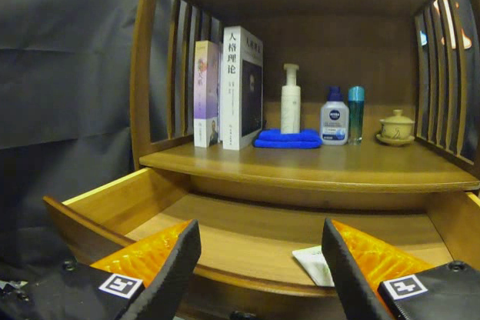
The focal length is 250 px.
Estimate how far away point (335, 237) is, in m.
0.118
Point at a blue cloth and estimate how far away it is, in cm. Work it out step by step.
Pixel: (305, 140)
Opposite edges: (257, 138), (319, 138)
Size in the image = 319 - 257 = 62 px
True size ~ 12.5 cm
Distance = focal length * true size / size in the image = 250 * 12.5 / 62 = 50.4 cm
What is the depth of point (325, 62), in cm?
62.2
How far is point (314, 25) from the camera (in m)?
0.617
